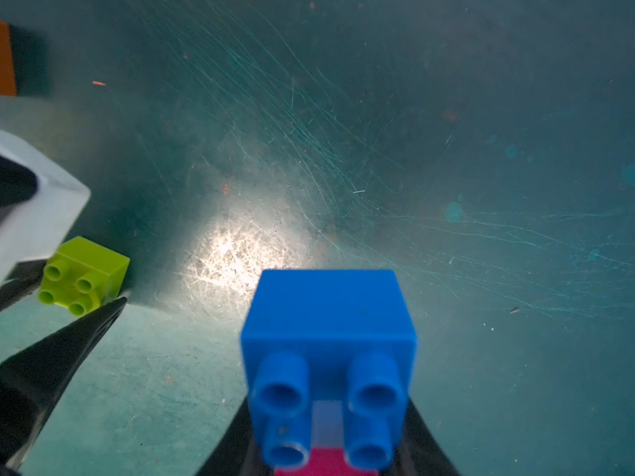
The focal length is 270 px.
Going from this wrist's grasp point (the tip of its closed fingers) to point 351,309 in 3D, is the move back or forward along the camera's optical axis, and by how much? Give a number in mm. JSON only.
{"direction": "back", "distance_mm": 28}

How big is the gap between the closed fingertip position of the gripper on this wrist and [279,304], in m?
0.045

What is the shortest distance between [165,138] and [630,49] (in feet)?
0.862

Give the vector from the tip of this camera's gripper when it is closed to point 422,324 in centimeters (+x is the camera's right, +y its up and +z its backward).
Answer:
(7.1, -1.0, -10.1)

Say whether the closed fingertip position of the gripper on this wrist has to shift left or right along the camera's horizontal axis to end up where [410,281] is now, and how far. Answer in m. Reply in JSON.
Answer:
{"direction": "right", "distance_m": 0.058}

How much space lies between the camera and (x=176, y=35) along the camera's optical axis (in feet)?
0.432

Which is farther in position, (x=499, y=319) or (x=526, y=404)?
(x=526, y=404)

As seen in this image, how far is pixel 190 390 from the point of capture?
0.203 meters

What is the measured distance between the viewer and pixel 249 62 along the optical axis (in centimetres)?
13.7

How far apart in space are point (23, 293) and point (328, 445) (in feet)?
0.585

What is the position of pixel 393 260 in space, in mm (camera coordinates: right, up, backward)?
(51, -13, -178)

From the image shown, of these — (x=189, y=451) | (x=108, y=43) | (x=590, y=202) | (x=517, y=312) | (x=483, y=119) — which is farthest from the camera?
(x=189, y=451)

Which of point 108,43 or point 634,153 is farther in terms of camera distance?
point 634,153

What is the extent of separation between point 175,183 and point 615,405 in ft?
1.280

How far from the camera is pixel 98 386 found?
0.648 ft

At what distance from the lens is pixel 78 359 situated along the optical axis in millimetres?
108

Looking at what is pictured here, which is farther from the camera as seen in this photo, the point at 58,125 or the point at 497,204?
the point at 497,204

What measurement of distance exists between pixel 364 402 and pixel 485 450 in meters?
0.270

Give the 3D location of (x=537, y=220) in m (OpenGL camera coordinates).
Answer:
(0.145, 0.011, -0.176)

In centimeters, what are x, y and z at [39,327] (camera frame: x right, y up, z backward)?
(-18.5, -5.6, -18.0)

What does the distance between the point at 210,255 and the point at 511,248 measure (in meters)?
0.200

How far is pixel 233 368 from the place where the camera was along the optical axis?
0.199m

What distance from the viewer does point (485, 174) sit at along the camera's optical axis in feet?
0.537

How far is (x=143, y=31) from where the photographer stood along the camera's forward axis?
13.0 cm

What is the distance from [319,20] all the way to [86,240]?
17.7cm

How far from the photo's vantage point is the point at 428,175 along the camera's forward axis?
0.531 ft

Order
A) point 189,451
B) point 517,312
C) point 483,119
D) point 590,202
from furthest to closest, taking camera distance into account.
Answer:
point 189,451 > point 517,312 > point 590,202 > point 483,119
